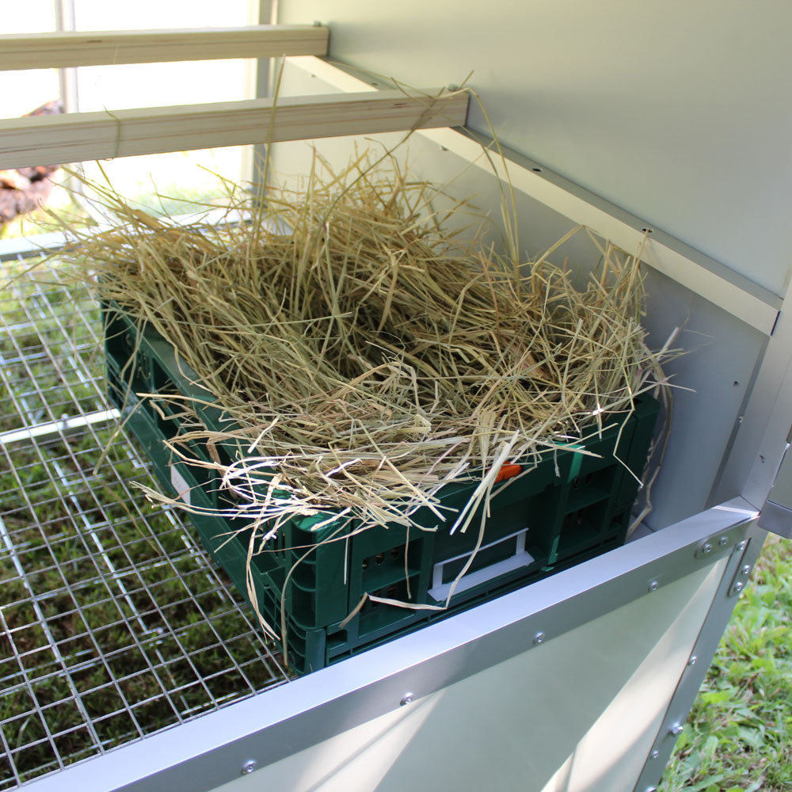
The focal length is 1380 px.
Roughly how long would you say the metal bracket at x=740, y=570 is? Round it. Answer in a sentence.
In real life, the metal bracket at x=740, y=570 is about 5 centimeters long.
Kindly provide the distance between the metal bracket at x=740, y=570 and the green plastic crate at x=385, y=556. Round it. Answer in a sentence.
Between the metal bracket at x=740, y=570 and the green plastic crate at x=385, y=556, the distance is 33 centimeters.
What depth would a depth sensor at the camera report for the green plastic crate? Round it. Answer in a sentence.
Seen from the camera, the green plastic crate lies at a depth of 121 centimeters.
